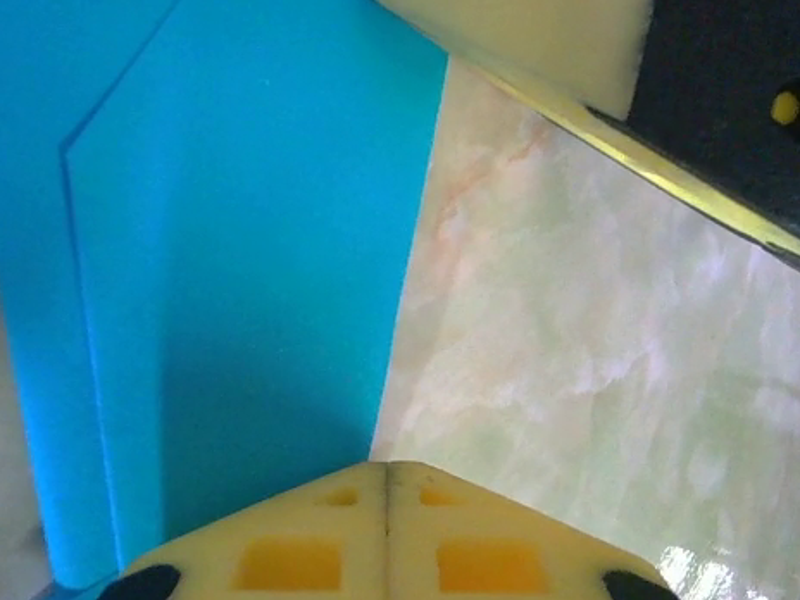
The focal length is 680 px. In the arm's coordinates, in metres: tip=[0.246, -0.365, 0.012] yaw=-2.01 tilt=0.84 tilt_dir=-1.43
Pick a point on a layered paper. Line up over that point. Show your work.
Layered paper: at (242, 211)
Spot straight below the gripper: (377, 451)
Offset right in the image: about -0.024 m
Offset up in the image: about 0.035 m
Image right, in the arm's axes = (cos(yaw), sin(yaw)) = (cos(-2.01), sin(-2.01)) = (-0.425, -0.905)
Image up, in the arm's axes = (-sin(yaw), cos(yaw)) = (0.905, -0.425)
Move = offset right * image right + offset up * image up = -0.024 * (-0.425, -0.905) + 0.035 * (0.905, -0.425) = (0.042, 0.007) m
Goal = tip + move = (0.246, -0.365) + (0.042, 0.007) = (0.288, -0.358) m
Length of the move = sqrt(0.042^2 + 0.007^2) = 0.043 m
Lined up already (within 0.02 m)? 0.043 >= 0.02, so no
